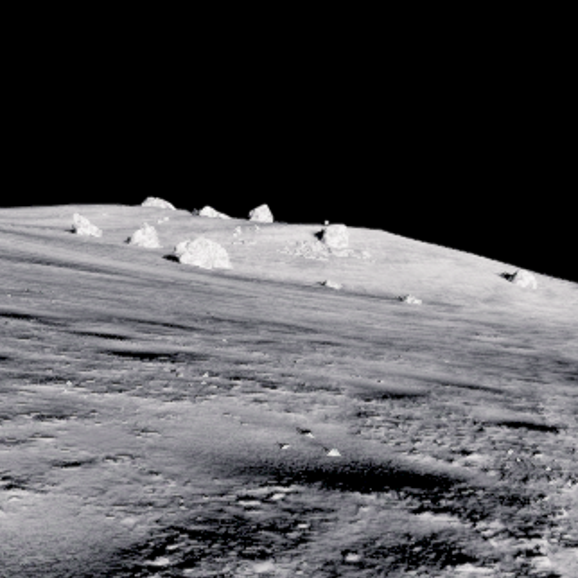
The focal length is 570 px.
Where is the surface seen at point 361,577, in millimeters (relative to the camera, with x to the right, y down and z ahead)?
(214, 834, 1609)

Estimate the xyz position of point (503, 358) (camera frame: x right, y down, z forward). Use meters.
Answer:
(4.84, 1.58, 12.22)

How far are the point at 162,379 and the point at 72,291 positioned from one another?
7477 mm

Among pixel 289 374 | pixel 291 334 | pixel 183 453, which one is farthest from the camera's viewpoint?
pixel 291 334

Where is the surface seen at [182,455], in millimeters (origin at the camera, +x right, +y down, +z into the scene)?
(-438, 723, 2560)

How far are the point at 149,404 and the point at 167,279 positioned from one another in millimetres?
19880

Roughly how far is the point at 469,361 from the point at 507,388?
3.39 meters

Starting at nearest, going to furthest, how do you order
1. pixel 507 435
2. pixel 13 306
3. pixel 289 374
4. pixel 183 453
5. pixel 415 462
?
pixel 183 453
pixel 415 462
pixel 507 435
pixel 289 374
pixel 13 306

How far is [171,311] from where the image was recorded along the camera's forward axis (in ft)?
34.1

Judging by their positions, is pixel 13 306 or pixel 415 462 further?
pixel 13 306

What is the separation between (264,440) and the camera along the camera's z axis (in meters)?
2.94

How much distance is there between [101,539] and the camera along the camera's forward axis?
1.72 metres

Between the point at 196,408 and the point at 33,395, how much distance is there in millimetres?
825

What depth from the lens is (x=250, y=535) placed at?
1.82m

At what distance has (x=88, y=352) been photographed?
4.92 m

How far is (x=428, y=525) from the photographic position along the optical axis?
2.04m

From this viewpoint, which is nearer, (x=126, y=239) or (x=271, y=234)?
(x=126, y=239)

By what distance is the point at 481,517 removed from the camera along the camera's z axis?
2.17 m

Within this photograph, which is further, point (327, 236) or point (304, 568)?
point (327, 236)

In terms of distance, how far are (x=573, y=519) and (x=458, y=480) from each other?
560mm

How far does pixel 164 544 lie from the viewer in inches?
67.5

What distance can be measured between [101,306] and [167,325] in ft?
6.01

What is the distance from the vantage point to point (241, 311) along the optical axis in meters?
13.8
